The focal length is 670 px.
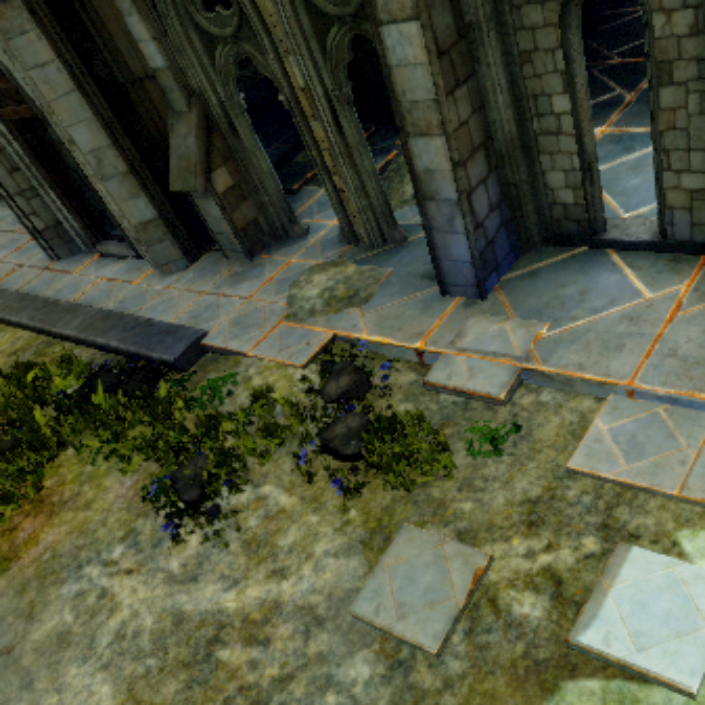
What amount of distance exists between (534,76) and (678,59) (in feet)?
5.27

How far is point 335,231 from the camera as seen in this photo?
11847 mm

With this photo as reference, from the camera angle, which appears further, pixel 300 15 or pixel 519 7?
pixel 300 15

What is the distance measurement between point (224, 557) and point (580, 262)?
5561mm

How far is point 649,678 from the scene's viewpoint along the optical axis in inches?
169

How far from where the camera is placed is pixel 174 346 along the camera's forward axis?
1055 cm

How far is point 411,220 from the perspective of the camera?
11072 millimetres

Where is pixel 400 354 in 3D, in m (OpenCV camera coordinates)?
(0.65, 0.07, 8.61)

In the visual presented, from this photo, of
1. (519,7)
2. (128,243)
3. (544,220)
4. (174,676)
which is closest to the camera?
(174,676)

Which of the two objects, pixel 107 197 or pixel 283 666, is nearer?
pixel 283 666

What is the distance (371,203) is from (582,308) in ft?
13.0

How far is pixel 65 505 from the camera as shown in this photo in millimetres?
9140

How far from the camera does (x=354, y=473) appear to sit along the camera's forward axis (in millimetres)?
7275

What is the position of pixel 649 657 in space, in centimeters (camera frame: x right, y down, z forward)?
(216, 222, 433)

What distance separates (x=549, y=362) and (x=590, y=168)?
252 centimetres

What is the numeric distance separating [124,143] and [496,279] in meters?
6.73

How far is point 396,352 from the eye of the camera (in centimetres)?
864

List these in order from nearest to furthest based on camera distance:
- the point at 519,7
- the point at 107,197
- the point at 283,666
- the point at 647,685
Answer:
the point at 647,685 → the point at 283,666 → the point at 519,7 → the point at 107,197

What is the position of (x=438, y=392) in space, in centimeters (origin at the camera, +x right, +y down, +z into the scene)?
(103, 49, 785)

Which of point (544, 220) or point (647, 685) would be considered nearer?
point (647, 685)

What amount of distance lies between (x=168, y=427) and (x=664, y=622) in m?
6.50

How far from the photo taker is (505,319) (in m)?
8.04

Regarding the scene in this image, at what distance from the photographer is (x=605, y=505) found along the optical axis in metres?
5.68
